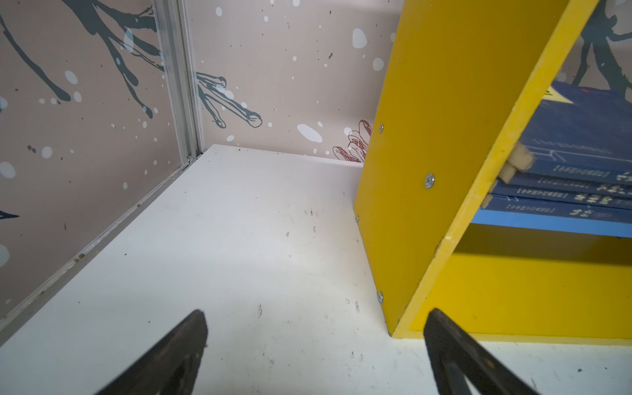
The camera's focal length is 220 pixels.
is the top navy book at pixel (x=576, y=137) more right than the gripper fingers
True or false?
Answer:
True
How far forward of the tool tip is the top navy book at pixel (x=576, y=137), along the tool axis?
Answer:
Roughly 0.07 meters.
